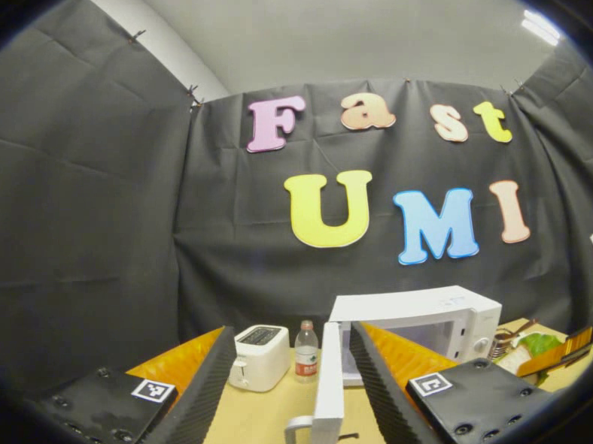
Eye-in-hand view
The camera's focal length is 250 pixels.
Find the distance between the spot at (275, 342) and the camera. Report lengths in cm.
Close to 59.1 centimeters.

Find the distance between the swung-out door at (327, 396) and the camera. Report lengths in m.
Close to 0.226 meters.

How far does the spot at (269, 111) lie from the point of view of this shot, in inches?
Estimated at 44.4 inches.

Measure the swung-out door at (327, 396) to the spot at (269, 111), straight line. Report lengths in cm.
128.9 centimeters

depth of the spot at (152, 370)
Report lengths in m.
Somewhere near 0.076 meters.

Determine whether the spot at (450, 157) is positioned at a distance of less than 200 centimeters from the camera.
Yes

